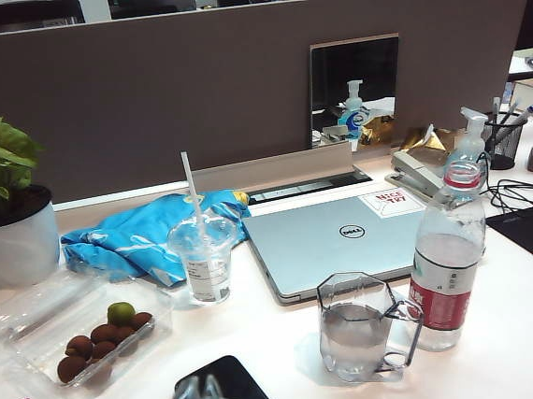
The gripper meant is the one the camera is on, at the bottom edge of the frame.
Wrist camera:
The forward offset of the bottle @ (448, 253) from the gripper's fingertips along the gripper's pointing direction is 30.5 cm.
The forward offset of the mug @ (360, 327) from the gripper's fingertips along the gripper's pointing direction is 25.8 cm.
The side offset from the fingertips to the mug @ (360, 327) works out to 12.5 cm to the right.
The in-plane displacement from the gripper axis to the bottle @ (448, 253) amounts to 21.8 cm to the right and 15.7 cm down.
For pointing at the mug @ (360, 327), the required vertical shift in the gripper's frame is down.
